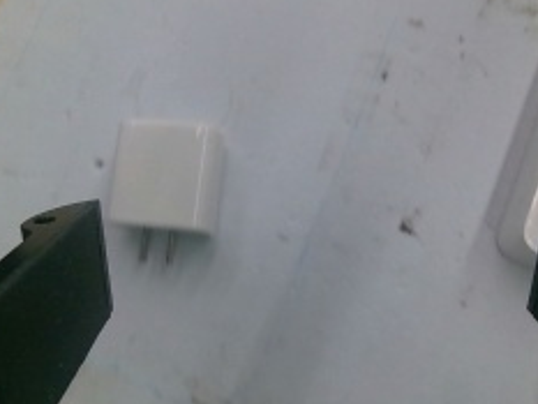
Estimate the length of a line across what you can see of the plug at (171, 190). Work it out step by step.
Real size ≈ 4.8 cm
Opposite edges: (114, 186), (217, 195)
Size in the image = √((217 − 114)² + (195 − 186)²) = 103 px
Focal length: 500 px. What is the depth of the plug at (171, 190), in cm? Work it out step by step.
Distance = focal length × real size ÷ size in the image = 500 × 4.8 ÷ 103 = 23.3 cm
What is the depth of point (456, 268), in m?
0.231
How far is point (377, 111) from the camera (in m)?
0.245
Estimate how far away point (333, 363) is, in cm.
23.0
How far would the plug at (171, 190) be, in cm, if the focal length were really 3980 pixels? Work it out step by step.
Distance = focal length × real size ÷ size in the image = 3980 × 4.8 ÷ 103 = 185.5 cm
